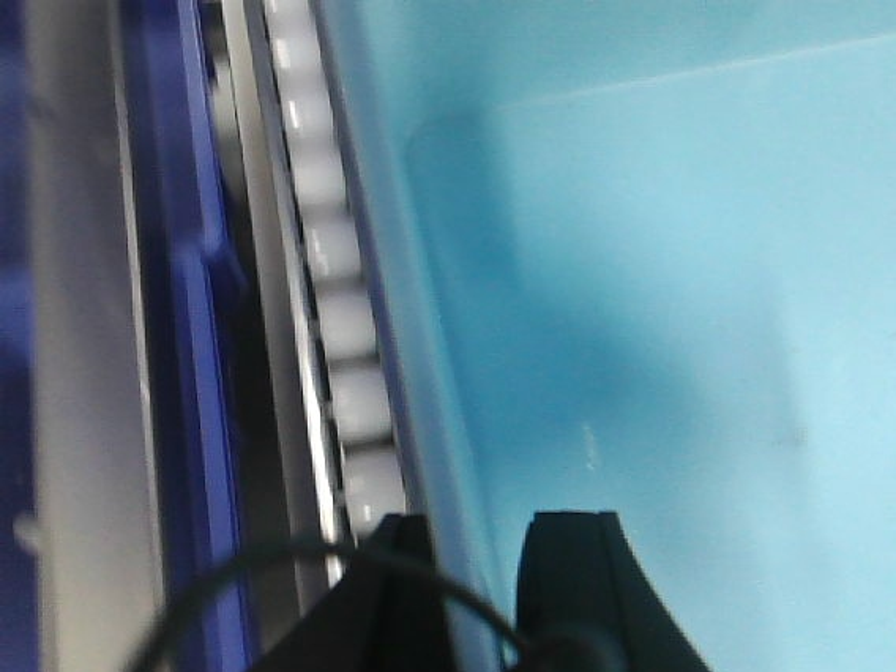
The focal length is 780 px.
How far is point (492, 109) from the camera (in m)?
0.228
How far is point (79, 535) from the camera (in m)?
0.219
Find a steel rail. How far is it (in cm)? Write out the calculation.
Location: (87, 396)
Endpoints: (35, 379), (147, 375)
Size in the image = sqrt((147 - 35)**2 + (379 - 375)**2) = 112 px
Real size ~ 3.5 cm
Depth = focal length * real size / size in the image = 780 * 3.5 / 112 = 24.4 cm
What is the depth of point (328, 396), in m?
0.258
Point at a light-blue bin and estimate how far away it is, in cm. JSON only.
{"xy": [710, 316], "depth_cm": 21.0}
